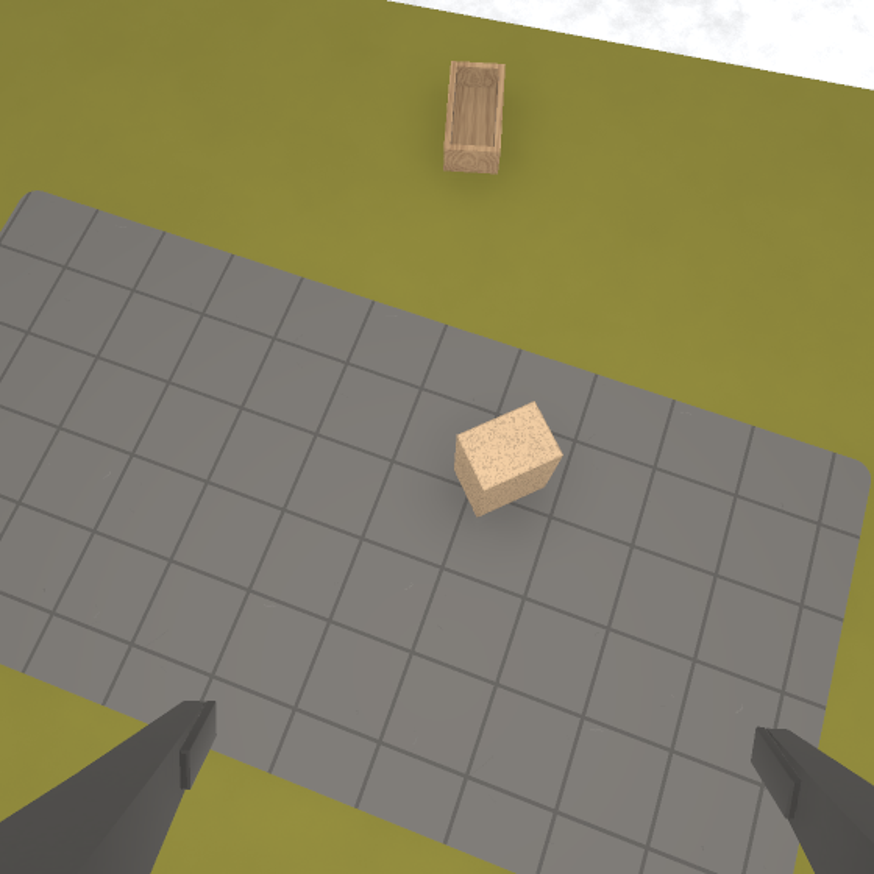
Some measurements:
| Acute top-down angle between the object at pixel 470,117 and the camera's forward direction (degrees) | 5 deg |
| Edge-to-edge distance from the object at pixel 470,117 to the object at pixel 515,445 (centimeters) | 18.2 cm |
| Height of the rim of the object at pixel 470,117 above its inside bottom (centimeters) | 1.8 cm |
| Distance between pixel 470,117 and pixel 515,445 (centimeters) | 25.5 cm |
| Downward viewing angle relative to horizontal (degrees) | 73 deg |
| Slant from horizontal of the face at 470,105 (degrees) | 0 deg |
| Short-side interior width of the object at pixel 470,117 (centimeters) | 2.8 cm |
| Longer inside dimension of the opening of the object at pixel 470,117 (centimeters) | 6.1 cm |
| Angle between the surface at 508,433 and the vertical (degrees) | 90 deg |
